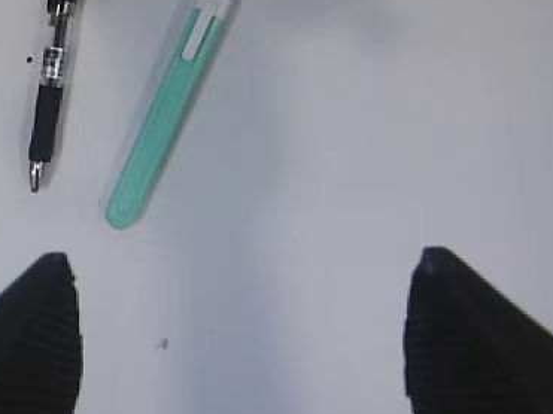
Prompt: How far does the TCP still need to travel forward to reach the level of the green knife located at <169, 109>, in meters? Reply in plain English.
Response: 0.227 m more.

Prompt: Operator question: is the green knife located at <169, 109> to the gripper's left in this view?
Response: Yes

